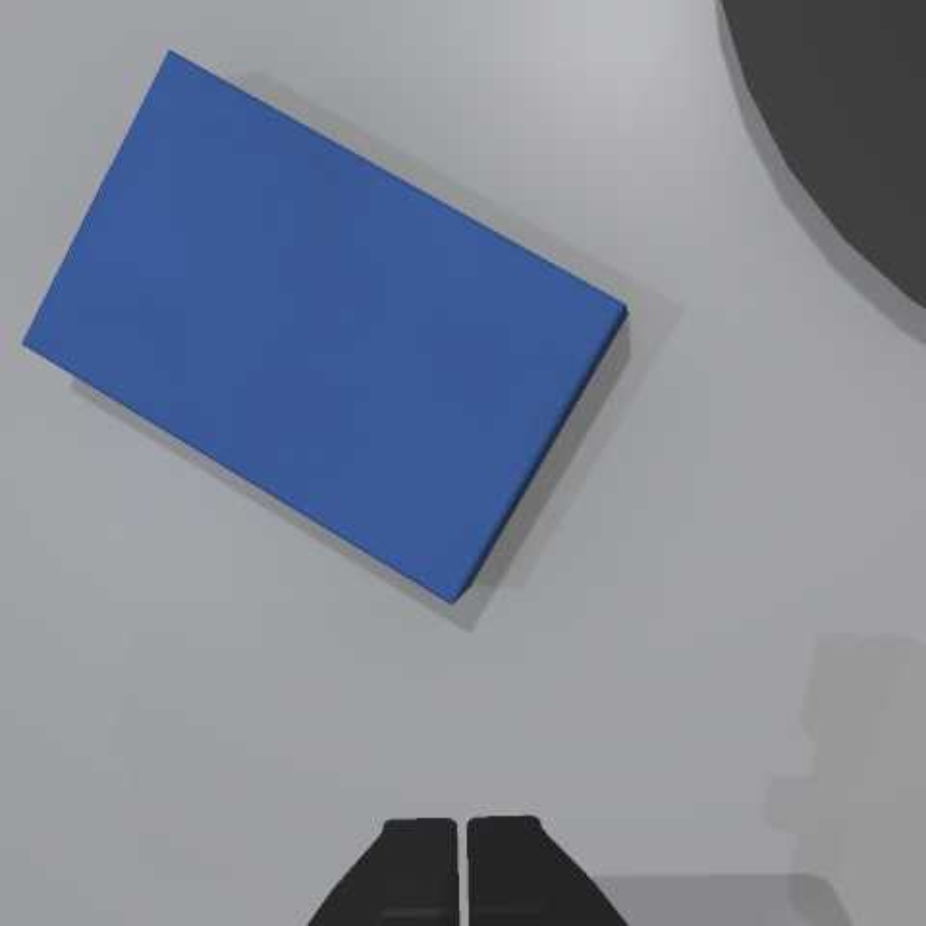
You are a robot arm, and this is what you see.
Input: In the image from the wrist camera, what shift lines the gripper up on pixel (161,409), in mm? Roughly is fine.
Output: 64 millimetres left and 22 millimetres up
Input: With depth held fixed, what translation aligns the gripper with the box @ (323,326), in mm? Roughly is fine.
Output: 28 millimetres left and 40 millimetres up
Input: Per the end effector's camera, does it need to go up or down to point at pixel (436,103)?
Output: Up
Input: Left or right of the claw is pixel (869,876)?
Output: Right
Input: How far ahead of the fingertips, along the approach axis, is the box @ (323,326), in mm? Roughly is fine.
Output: 123 millimetres
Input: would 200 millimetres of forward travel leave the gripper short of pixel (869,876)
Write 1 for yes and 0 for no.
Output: 0
